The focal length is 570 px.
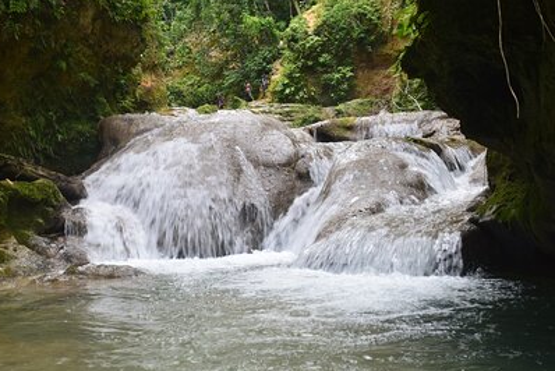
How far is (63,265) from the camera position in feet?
25.0

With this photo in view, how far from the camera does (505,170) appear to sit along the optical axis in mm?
6617

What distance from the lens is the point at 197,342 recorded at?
155 inches

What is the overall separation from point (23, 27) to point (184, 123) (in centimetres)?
418

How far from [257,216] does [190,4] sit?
948 inches

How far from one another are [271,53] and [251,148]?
1672cm

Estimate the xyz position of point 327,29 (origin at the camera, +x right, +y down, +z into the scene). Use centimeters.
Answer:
(193, -624, 2381)

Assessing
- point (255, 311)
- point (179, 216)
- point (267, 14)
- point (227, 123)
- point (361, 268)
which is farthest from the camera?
point (267, 14)

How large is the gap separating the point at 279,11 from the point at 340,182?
2233cm

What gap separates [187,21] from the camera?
3209 cm

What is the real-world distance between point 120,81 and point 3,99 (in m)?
4.16

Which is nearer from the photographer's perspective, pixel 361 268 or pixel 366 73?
pixel 361 268

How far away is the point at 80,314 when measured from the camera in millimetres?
4814

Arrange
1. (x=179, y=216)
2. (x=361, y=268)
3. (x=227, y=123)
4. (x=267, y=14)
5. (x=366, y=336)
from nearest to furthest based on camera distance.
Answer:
(x=366, y=336) → (x=361, y=268) → (x=179, y=216) → (x=227, y=123) → (x=267, y=14)

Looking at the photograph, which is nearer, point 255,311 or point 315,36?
point 255,311

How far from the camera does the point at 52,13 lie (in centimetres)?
1045

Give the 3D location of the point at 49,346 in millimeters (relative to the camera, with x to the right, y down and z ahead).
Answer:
(-1554, 1098, 3724)

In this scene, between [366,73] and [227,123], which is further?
[366,73]

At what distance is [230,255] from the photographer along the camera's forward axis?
9843mm

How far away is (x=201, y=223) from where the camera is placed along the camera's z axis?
1030 cm

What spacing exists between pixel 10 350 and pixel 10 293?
95.9 inches

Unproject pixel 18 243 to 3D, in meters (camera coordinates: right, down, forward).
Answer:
(-3.55, 0.79, 7.53)

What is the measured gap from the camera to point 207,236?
10.2 m
